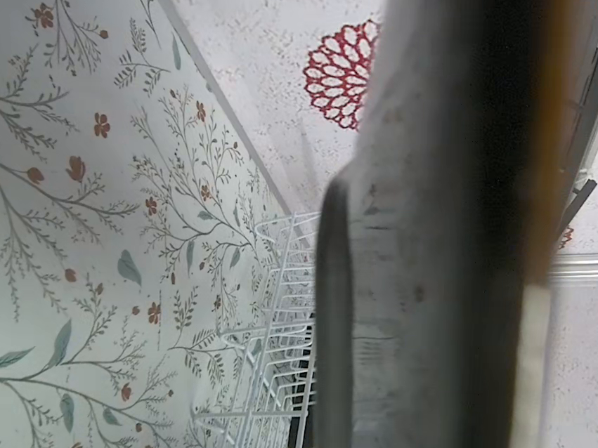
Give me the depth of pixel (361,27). It's roughly 49cm from the lens.
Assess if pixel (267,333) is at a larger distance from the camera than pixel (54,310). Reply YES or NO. YES.
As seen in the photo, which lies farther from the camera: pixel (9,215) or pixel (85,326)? Probably pixel (85,326).
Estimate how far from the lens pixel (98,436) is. It's roughly 34cm from the lens.
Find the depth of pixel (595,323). Its depth is about 79cm.
